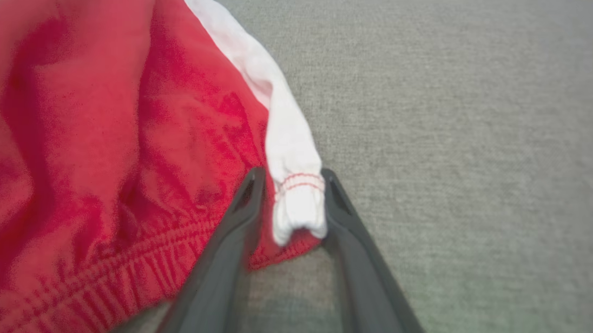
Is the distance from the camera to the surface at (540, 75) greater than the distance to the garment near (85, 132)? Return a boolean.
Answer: true
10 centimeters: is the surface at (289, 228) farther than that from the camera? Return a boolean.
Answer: false
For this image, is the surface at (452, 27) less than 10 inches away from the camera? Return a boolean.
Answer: true
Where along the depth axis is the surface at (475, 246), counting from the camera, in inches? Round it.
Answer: 3 inches
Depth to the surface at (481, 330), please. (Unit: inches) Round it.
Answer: 3 inches
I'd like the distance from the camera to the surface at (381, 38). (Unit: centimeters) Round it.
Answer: 15 centimeters
